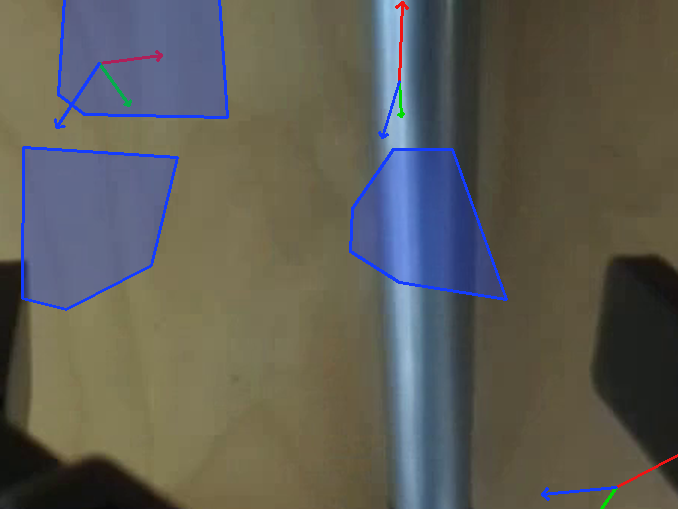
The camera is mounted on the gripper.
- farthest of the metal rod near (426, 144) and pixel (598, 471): pixel (598, 471)
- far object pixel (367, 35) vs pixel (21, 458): pixel (367, 35)
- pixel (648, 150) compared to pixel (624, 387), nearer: pixel (624, 387)
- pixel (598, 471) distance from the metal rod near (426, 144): 10.0 centimetres
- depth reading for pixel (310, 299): 26.6 centimetres
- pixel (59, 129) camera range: 24.6 centimetres
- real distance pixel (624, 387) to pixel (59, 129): 13.7 centimetres
